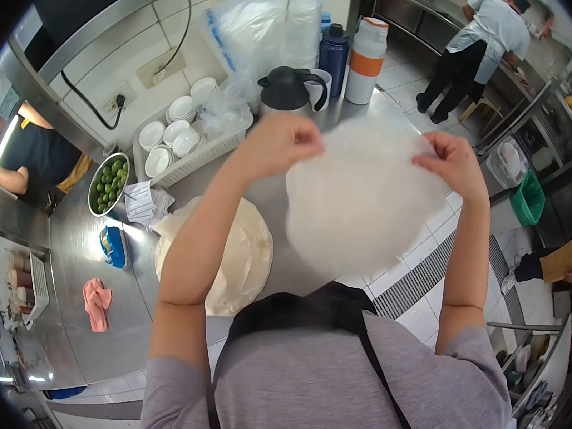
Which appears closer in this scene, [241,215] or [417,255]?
[241,215]

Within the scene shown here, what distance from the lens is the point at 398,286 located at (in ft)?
4.061

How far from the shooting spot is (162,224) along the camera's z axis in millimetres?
431

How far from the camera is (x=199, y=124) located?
496 mm

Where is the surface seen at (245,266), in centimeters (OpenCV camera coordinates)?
(-7.9, 10.3, 42.1)

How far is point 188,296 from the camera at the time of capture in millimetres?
239

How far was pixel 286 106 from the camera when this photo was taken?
16.73 inches

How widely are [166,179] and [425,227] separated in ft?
5.162

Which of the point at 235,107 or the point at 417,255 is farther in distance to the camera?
the point at 417,255

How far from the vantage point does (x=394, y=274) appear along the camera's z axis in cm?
126.2

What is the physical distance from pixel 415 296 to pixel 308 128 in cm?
141.9

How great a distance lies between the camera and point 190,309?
0.247 metres

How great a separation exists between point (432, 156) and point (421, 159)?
0.018 m

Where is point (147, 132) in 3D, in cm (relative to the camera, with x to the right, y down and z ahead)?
(-35.9, -21.0, 45.6)

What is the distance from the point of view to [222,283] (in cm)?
40.5

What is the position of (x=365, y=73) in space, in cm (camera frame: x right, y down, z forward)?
(20.3, -37.0, 46.2)

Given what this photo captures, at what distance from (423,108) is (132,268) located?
2455 mm

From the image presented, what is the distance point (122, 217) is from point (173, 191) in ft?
0.594

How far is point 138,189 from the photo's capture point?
41.7 cm

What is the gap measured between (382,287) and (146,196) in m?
1.345
